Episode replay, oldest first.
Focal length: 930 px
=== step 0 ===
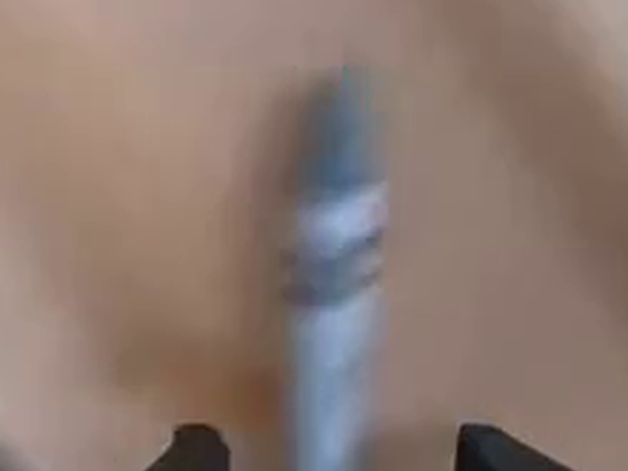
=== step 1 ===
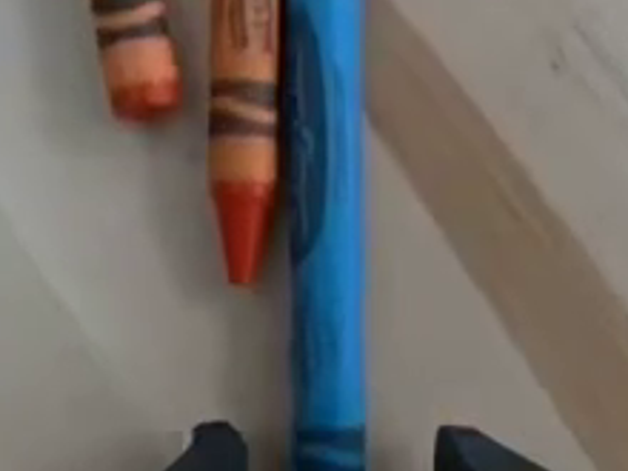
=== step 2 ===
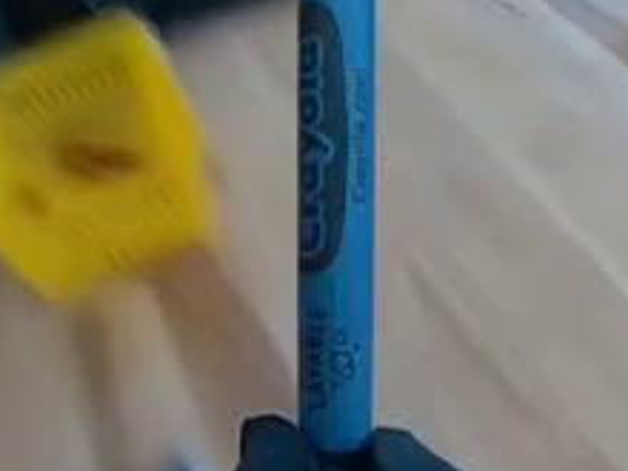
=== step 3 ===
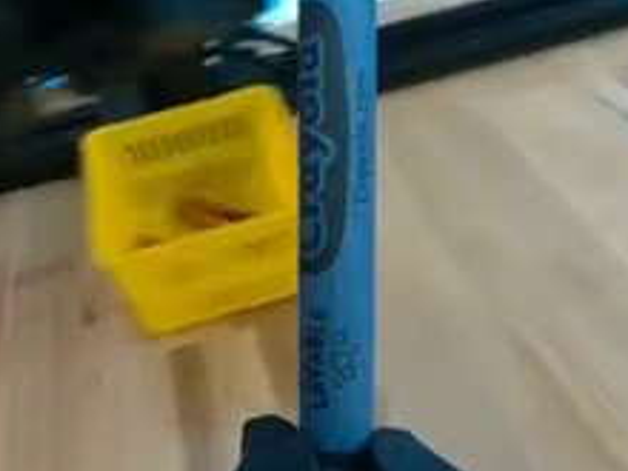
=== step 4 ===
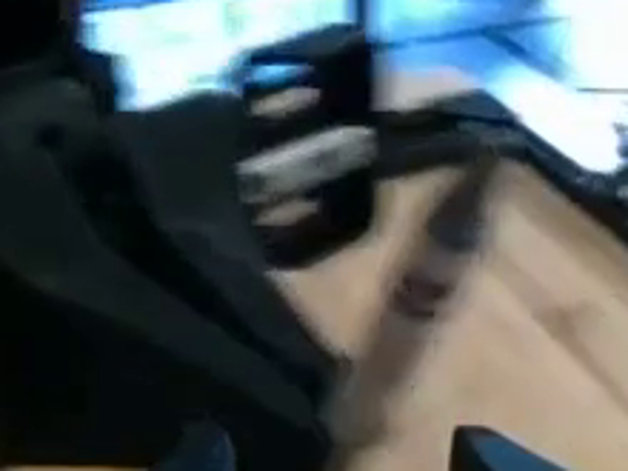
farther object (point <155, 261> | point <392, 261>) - point <392, 261>
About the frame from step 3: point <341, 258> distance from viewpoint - 10.0 cm
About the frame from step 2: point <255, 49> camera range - 59.0 cm
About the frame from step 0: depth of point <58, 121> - 10.9 cm
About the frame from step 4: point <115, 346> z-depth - 14.6 cm
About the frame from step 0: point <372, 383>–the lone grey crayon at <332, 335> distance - 0.9 cm
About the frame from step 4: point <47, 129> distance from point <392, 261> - 45.7 cm
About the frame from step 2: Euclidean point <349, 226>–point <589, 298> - 29.8 cm
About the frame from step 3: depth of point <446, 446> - 36.7 cm
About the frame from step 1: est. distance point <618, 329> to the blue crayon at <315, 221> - 4.1 cm
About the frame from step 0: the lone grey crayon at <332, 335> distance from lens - 10.9 cm
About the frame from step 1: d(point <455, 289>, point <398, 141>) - 1.9 cm
